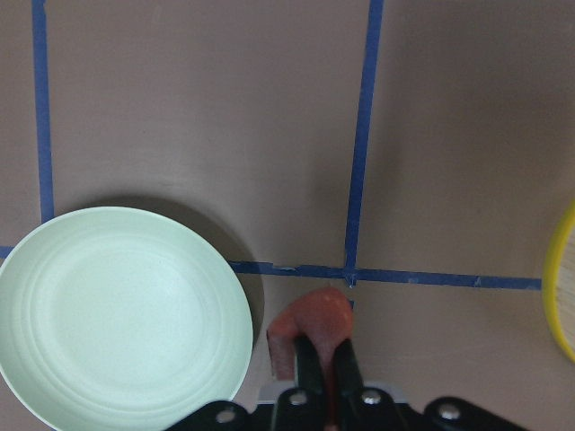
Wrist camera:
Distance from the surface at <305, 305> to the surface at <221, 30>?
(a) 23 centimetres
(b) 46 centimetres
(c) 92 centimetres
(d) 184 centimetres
(a)
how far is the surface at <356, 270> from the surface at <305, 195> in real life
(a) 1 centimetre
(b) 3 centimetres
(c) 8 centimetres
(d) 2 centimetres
(c)
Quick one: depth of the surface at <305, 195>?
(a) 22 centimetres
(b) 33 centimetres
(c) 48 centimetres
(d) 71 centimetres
(b)
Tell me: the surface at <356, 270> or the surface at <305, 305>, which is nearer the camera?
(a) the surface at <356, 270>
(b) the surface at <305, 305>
(b)
